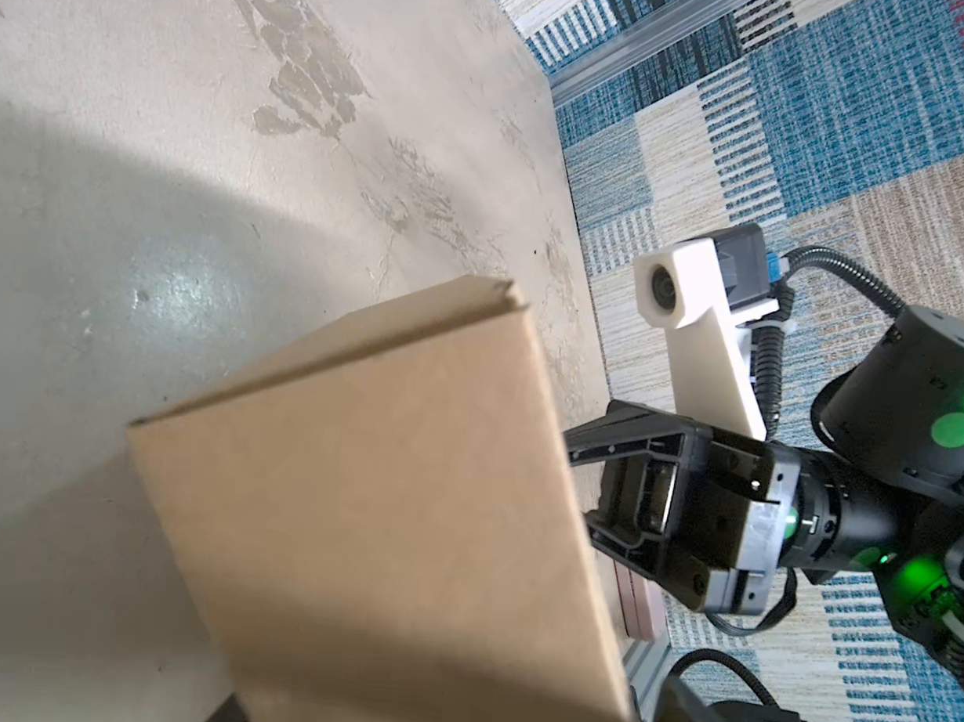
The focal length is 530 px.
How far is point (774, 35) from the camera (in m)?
0.66
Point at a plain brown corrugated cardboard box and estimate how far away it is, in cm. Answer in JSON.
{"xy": [364, 498], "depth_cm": 6.5}
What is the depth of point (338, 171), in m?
0.30
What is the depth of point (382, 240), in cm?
32.6
